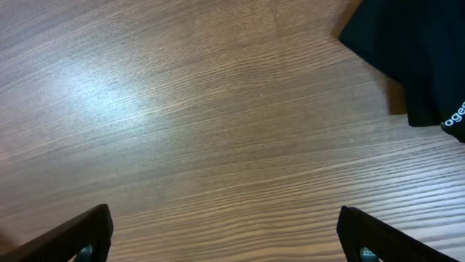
How far must the jaws travel forward to reach the level of the cloth @ (404, 33) (inches)? A rough figure will do. Answer in a sentence. The forward offset of the cloth @ (404, 33) from the gripper's fingertips along the gripper's axis is 7 inches.
How should I move, left or right, to get my gripper in line with the cloth @ (404, 33)? Answer in a sentence. With respect to the fingers, the cloth @ (404, 33) is located on the right.
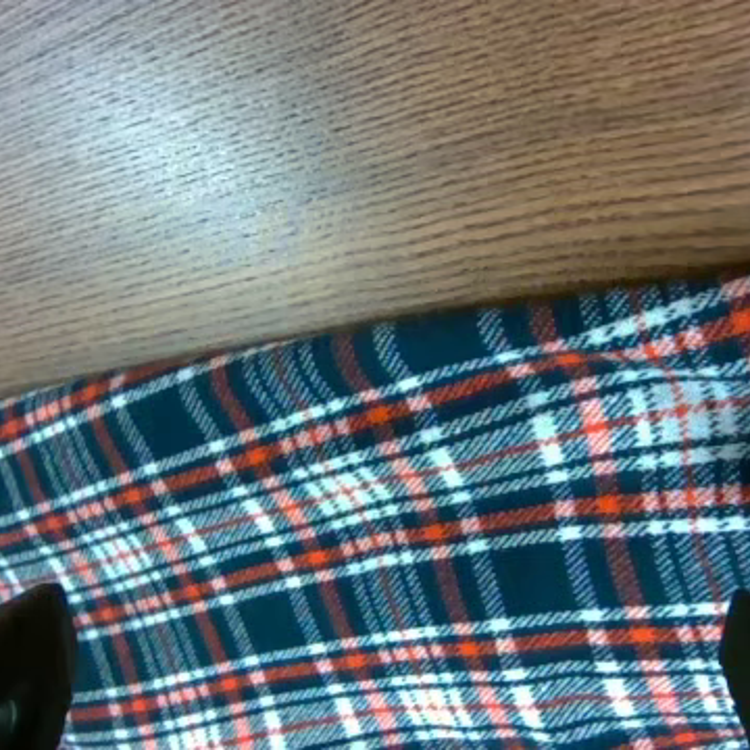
How far must the jaws travel forward to reach the level of the plaid cloth @ (401, 532) (inches)? A rough figure will do. Answer in a sentence. The forward offset of the plaid cloth @ (401, 532) from the gripper's fingertips along the gripper's axis is 3 inches.
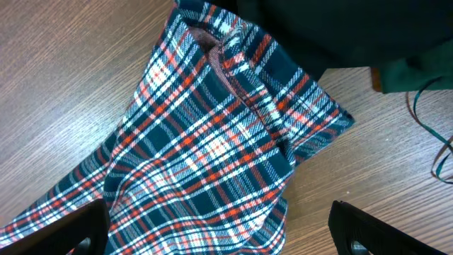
How far must the jaws travel forward to reach the level of the plaid cloth @ (231, 116) (inches)? A rough figure will do. Answer in a sentence. The forward offset of the plaid cloth @ (231, 116) from the gripper's fingertips along the gripper's axis is 3 inches.
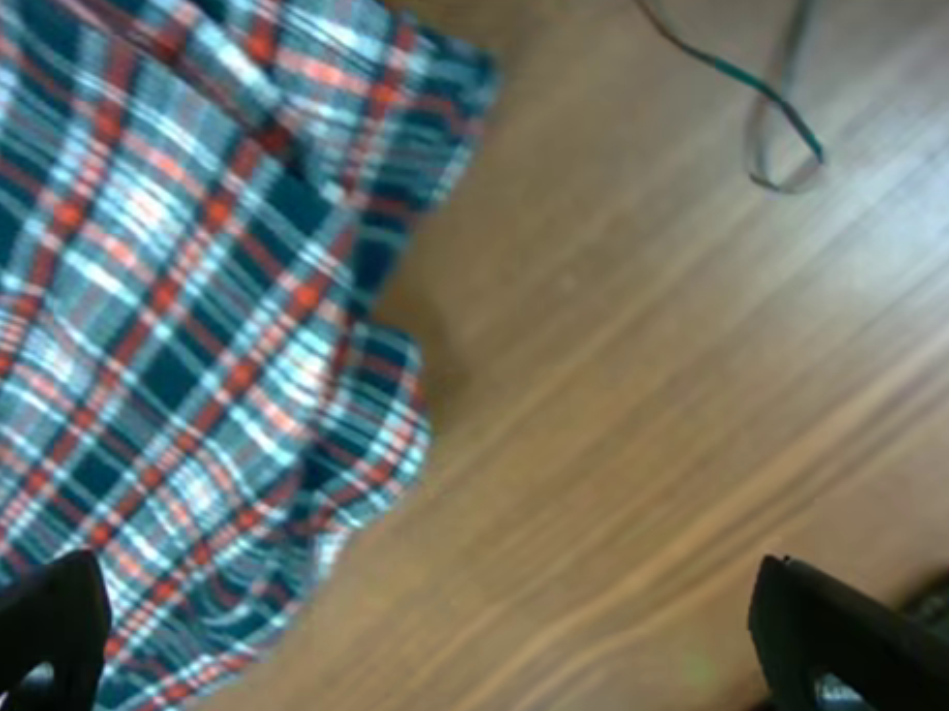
How far must the jaws travel forward to reach the level of the plaid cloth @ (176, 135) (inches)? A rough figure will do. Answer in a sentence. The forward offset of the plaid cloth @ (176, 135) from the gripper's fingertips along the gripper's axis is 5 inches.
